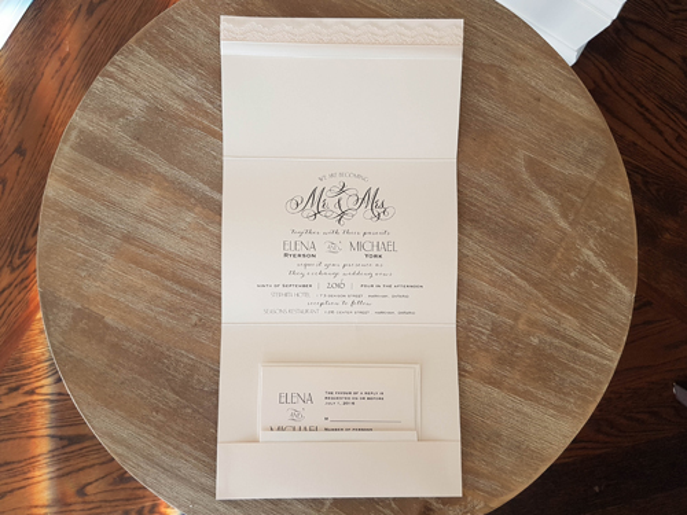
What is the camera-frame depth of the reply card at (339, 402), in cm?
40.1
